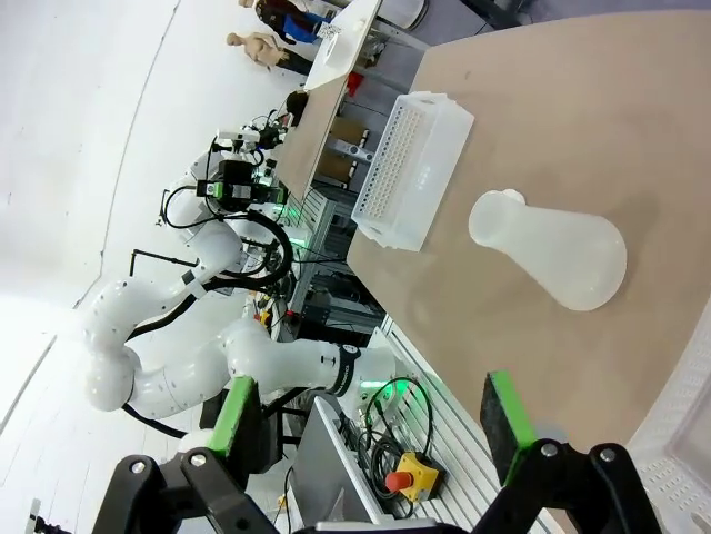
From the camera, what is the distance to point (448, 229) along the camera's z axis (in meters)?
0.663

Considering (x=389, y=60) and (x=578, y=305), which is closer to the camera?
(x=578, y=305)

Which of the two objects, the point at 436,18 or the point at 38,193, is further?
the point at 38,193

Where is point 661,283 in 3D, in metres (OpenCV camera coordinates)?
(0.290, 0.009, 0.307)

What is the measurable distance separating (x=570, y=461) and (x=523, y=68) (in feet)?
2.101

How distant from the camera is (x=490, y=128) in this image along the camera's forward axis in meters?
0.609

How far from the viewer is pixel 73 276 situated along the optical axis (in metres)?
3.794

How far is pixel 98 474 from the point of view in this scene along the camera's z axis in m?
2.028

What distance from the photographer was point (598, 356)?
1.168ft

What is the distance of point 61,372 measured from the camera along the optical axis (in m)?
2.594

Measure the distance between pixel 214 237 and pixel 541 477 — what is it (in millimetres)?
763

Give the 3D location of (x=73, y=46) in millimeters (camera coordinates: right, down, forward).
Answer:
(-2908, -2323, 2890)

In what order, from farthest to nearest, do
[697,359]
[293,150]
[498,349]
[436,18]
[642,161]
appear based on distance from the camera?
[436,18] > [293,150] > [498,349] > [642,161] > [697,359]

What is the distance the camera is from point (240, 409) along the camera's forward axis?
117mm

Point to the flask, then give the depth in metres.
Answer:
(550, 256), 0.324 metres

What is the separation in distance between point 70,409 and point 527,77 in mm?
3292

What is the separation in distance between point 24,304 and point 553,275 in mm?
4359

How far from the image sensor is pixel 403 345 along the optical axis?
94.2 centimetres
